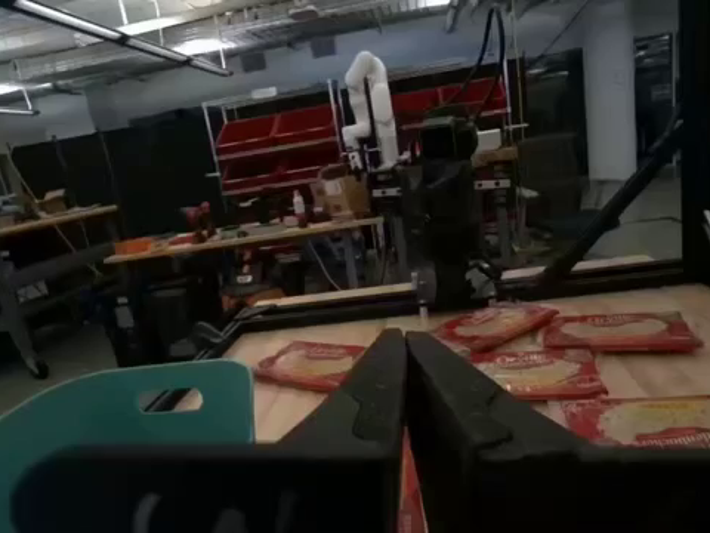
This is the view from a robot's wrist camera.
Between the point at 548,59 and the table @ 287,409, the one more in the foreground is the table @ 287,409.
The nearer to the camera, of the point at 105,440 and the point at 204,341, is the point at 105,440.
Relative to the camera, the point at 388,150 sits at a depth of 2.9 m.
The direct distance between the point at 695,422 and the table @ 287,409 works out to 0.4 m.
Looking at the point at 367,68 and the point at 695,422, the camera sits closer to the point at 695,422.
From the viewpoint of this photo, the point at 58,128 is 4.9 m away.
